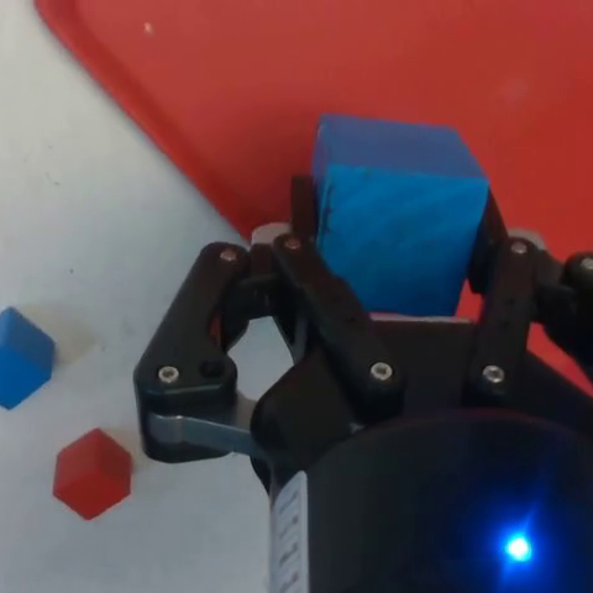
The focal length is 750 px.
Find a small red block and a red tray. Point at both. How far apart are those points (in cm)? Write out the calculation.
Small red block: at (90, 472), depth ≈ 37.3 cm
Red tray: at (576, 111), depth ≈ 33.7 cm
Offset across the image ≈ 28.2 cm
Depth offset = 37.3 − 33.7 = 3.6 cm
Straight-line distance = √(offset across the image² + depth offset²) = √(28.2² + 3.6²) = 28.4 cm
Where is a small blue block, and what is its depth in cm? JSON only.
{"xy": [9, 360], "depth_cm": 33.4}
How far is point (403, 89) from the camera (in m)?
0.320
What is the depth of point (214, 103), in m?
0.313
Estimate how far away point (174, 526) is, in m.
0.444
